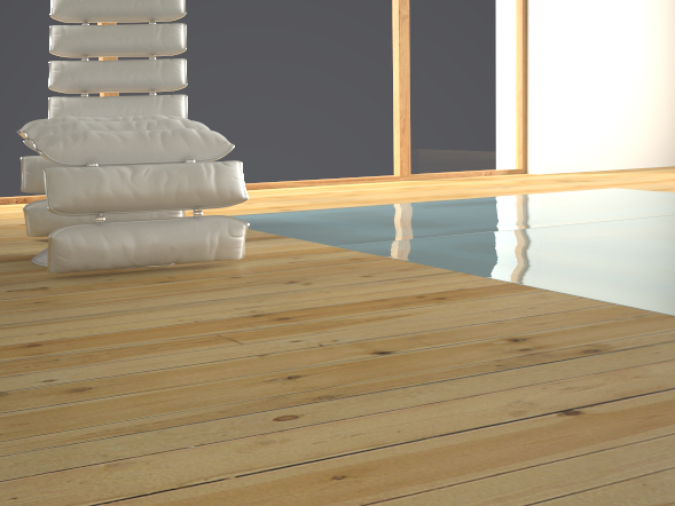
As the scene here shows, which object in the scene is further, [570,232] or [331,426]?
[570,232]

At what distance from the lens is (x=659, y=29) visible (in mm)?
7126

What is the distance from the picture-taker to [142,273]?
280cm

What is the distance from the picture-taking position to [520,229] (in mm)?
3701

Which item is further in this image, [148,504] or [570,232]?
[570,232]

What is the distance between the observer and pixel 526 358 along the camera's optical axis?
181 cm

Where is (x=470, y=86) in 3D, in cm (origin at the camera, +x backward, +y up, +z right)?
(-651, 107, 85)

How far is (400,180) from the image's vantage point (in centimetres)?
628

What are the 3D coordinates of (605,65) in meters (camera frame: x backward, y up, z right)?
(-6.90, 1.26, 1.80)

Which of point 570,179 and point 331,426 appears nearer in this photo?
point 331,426

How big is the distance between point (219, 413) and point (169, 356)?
0.37 meters

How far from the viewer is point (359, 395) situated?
5.20 ft

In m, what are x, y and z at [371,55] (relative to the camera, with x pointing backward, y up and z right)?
(-6.09, 1.19, 0.21)

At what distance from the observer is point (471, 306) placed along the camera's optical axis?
2.29 m

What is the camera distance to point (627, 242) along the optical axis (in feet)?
10.9

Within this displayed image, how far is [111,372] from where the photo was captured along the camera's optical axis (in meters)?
1.73

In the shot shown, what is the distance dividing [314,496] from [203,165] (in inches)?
69.6

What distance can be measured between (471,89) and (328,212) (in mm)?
2449

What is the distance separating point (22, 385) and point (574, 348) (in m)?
0.97

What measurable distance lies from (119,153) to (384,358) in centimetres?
131

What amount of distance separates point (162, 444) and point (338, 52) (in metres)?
4.84

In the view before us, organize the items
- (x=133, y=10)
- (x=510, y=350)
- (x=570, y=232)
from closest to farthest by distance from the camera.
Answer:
(x=510, y=350), (x=570, y=232), (x=133, y=10)

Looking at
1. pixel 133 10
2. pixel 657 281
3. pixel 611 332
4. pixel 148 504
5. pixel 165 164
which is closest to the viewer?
pixel 148 504
